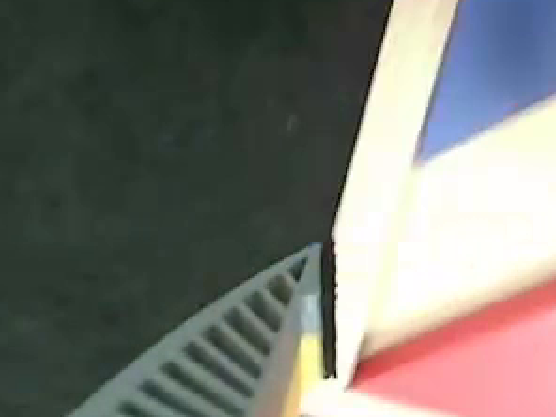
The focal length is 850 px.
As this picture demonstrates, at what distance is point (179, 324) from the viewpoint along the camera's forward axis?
181 millimetres

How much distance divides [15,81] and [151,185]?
0.031 m

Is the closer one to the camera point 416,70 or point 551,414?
point 416,70

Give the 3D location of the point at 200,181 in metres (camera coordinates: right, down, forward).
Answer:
(-0.015, -0.005, 0.165)

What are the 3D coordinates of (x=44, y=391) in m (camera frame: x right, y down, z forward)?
(-0.050, 0.039, 0.197)

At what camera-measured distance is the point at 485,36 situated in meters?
0.140

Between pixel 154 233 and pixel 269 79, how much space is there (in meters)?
0.041

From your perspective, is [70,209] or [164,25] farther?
[70,209]

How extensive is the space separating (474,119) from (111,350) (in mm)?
91

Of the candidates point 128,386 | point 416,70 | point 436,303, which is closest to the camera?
point 128,386

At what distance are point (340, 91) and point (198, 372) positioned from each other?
66 mm

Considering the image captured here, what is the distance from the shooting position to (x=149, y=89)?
159 millimetres

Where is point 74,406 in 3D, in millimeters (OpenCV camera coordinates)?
(-44, 43, 197)

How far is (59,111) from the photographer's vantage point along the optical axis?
16.5 cm

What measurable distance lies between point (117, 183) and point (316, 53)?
0.048 meters

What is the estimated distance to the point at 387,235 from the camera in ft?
0.533

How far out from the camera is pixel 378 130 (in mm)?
152

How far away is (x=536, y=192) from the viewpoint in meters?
0.152

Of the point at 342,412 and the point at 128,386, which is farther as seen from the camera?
the point at 342,412

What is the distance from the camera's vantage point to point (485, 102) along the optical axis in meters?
0.146

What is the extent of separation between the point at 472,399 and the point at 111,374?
76 mm

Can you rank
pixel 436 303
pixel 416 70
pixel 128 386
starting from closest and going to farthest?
pixel 128 386
pixel 416 70
pixel 436 303

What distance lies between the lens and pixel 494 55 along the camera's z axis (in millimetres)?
141
